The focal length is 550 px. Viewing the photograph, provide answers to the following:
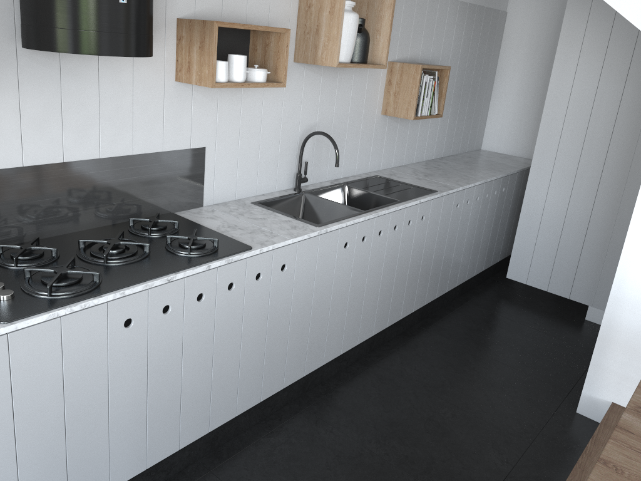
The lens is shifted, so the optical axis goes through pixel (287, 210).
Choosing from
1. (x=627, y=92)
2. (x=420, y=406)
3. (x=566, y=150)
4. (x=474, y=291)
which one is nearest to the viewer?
(x=420, y=406)

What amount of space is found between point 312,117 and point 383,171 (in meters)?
0.88

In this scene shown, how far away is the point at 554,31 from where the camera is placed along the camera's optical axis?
4521 mm

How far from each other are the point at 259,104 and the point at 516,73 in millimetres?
2944

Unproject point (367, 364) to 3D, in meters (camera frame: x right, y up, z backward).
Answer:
(0.45, -0.87, -3.12)

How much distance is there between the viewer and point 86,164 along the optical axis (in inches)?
86.5

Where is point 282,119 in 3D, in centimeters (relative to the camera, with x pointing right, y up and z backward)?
(-3, 49, -299)

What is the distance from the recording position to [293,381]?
2.70 meters

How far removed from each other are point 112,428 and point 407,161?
9.52ft

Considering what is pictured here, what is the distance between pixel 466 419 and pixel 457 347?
2.29ft

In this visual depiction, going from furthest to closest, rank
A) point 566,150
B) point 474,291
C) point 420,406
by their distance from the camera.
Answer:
point 474,291 → point 566,150 → point 420,406

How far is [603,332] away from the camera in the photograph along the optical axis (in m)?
2.70

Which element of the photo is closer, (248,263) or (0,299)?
(0,299)

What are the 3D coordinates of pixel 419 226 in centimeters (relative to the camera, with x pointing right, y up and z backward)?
(77, -9, -327)

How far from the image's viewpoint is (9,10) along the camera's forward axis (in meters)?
1.85

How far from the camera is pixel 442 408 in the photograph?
279cm

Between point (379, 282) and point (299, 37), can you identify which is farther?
point (379, 282)

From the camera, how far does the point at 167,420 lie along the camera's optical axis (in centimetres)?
211

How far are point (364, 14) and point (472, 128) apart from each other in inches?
84.0

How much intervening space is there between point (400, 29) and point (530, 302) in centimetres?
220

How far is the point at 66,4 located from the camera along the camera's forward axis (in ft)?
5.36

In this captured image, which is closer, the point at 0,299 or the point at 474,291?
the point at 0,299

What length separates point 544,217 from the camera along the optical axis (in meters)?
3.97
